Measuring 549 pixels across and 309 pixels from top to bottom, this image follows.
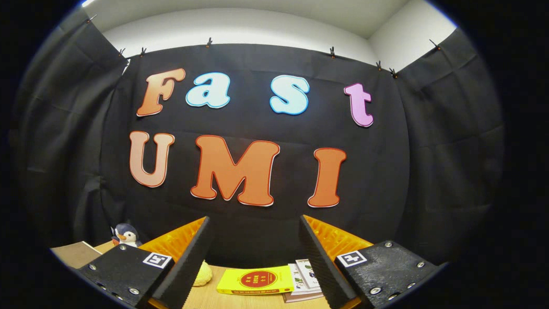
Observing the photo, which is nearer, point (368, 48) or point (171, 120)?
point (171, 120)

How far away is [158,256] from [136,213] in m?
1.013

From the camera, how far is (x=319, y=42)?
1.203 meters

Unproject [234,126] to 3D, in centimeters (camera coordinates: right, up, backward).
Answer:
(-18.4, 14.9, -76.6)

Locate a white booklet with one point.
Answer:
[305,276]

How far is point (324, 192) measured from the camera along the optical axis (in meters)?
0.746

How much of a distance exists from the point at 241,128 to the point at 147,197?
65.6 cm

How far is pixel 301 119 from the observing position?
793mm

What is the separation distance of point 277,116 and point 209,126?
1.074 feet

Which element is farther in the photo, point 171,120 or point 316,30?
point 316,30

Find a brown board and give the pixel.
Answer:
(74, 254)

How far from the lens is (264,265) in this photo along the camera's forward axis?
0.667 m

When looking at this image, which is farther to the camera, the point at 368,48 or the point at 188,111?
the point at 368,48

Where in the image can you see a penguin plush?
(126,236)

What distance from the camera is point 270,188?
2.385 ft

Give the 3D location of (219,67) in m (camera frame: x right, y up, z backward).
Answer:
(-0.306, 0.576, -0.836)

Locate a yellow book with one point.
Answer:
(256, 281)

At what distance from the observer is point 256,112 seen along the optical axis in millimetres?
785

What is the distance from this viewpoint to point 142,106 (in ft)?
2.536

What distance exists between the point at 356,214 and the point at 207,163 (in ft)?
2.537

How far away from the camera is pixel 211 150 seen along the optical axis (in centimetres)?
73.5

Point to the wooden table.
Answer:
(231,306)
